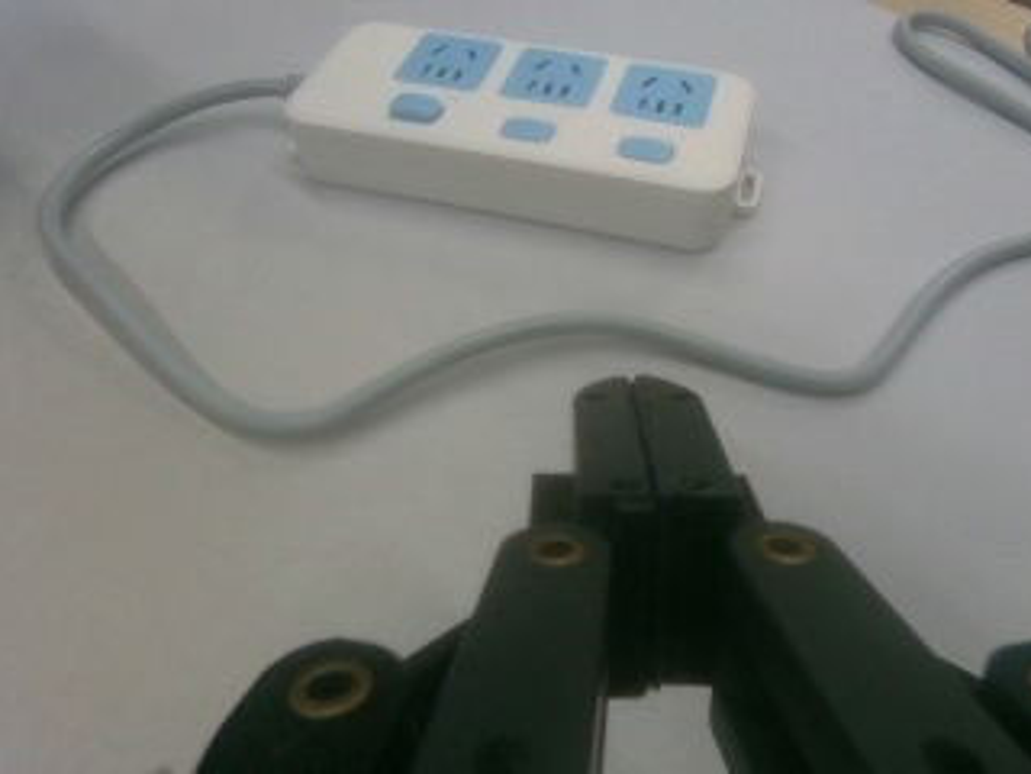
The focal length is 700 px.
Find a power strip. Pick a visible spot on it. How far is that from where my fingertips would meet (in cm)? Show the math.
Where the fingertips would meet: at (624, 427), depth ≈ 11.2 cm
Power strip: at (552, 137), depth ≈ 24.2 cm
Ahead = object depth - fingertip depth = 24.2 - 11.2 = 13.0 cm
Right of the fingertips ≈ -1.4 cm
Down from the fingertips ≈ -9.3 cm
Total distance = sqrt(ahead^2 + right^2 + down^2) = sqrt(13.0^2 + (-1.4)^2 + (-9.3)^2) = 16.0 cm
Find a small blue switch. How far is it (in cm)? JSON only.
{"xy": [417, 108], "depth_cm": 24.8}
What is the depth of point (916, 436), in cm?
20.7
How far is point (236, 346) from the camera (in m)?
0.228
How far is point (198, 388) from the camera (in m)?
0.212
